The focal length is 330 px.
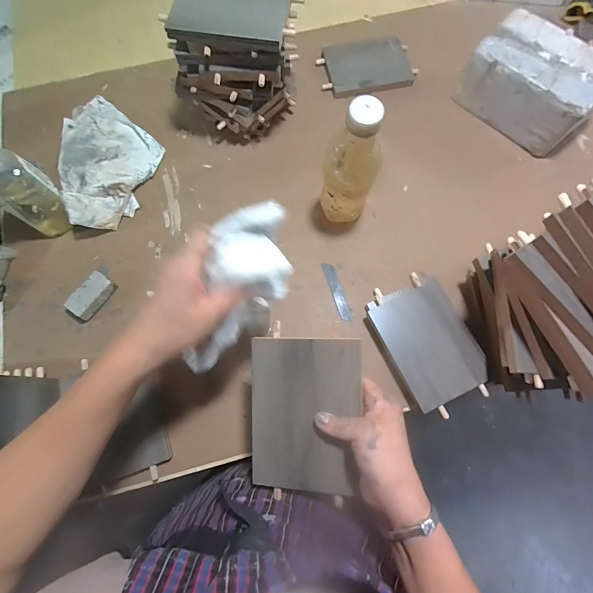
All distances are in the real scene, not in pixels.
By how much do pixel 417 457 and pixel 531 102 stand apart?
43.76 inches

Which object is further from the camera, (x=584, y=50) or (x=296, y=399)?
(x=584, y=50)

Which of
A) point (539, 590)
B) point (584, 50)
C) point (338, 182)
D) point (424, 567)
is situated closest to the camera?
point (424, 567)

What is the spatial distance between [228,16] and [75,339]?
1.653 ft

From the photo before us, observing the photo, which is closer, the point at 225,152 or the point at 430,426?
the point at 225,152

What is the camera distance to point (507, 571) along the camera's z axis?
1107mm

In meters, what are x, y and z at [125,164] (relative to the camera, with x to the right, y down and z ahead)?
(-0.289, -0.224, 0.552)

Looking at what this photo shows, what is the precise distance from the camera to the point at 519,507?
1.158m

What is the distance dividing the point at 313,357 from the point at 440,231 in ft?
1.115

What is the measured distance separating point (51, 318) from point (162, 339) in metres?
0.336

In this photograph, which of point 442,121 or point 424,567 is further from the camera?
point 442,121

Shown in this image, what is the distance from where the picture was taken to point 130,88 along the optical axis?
2.080 ft

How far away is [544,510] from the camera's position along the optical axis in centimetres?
114.3

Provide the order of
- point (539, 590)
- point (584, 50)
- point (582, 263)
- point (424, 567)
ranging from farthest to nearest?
point (539, 590) → point (584, 50) → point (582, 263) → point (424, 567)

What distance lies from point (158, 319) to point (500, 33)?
0.679 meters

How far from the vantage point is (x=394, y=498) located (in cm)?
26.5

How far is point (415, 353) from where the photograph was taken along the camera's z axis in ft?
1.478

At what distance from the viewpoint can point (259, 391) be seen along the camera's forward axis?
1.132 ft

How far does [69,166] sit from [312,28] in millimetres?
546

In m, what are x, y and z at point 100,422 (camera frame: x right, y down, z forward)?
(-0.161, 0.103, 0.267)

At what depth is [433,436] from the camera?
3.931ft

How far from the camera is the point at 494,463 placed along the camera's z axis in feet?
3.918

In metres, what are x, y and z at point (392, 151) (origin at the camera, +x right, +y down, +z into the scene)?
(0.173, -0.259, 0.584)
